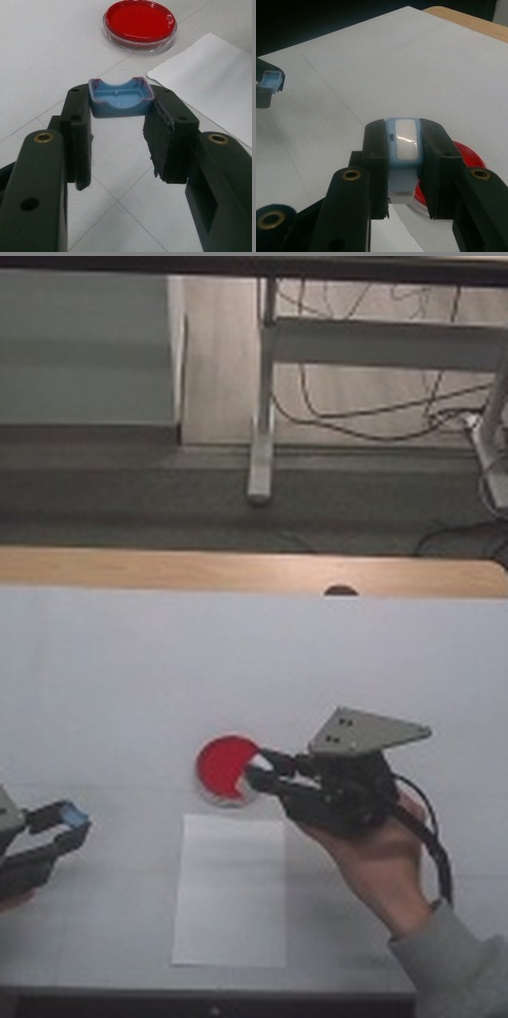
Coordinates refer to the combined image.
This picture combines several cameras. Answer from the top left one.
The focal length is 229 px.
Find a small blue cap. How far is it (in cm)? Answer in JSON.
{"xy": [121, 98], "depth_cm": 8.6}
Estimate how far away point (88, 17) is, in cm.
26.8
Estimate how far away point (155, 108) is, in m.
0.08
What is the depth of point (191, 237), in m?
0.14
